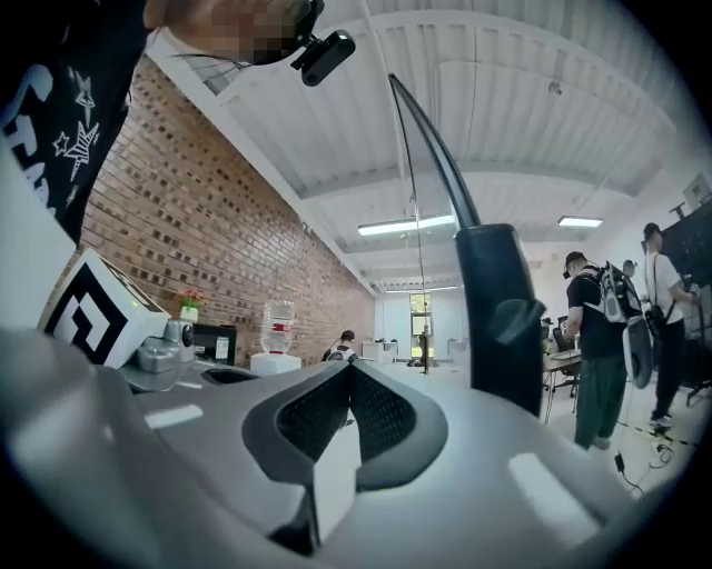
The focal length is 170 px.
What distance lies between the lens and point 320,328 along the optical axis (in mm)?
2086

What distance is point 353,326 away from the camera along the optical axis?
3.281m

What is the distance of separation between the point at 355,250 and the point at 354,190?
151.4cm

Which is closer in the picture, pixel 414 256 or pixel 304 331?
pixel 304 331

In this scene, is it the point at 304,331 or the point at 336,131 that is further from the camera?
the point at 304,331

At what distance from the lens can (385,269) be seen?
4.031 meters

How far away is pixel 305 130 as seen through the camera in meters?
1.146

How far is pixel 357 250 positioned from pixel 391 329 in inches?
85.81

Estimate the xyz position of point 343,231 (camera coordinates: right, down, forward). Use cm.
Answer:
(-22.0, -81.9, 274.0)

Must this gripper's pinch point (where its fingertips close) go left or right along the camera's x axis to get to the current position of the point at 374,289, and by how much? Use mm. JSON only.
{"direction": "right", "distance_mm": 474}

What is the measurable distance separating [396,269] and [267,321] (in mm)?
3356

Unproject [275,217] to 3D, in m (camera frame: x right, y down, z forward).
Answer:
(-0.733, -0.575, 1.385)

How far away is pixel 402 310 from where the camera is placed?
13.500ft

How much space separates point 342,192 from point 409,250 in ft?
6.469

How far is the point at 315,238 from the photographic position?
2069 mm

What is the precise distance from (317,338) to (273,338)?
1033 mm

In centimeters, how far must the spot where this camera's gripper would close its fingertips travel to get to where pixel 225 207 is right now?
129.5

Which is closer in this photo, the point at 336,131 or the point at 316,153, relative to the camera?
the point at 336,131

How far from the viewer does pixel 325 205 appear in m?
2.112

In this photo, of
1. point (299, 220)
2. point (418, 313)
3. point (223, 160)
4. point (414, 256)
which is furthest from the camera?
point (418, 313)

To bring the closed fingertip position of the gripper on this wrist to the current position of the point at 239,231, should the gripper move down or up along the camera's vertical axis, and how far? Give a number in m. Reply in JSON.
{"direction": "up", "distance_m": 0.401}

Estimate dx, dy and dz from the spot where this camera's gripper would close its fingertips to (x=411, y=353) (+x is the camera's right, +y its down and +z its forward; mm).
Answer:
(1347, 1749, 3717)

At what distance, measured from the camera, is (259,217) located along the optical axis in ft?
3.960

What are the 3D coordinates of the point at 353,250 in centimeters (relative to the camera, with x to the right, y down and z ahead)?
(-6.0, -56.8, 313.4)

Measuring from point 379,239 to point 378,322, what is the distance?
219.3 centimetres

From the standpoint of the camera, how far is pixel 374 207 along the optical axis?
2.146 metres

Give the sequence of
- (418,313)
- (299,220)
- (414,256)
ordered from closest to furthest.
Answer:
1. (299,220)
2. (414,256)
3. (418,313)
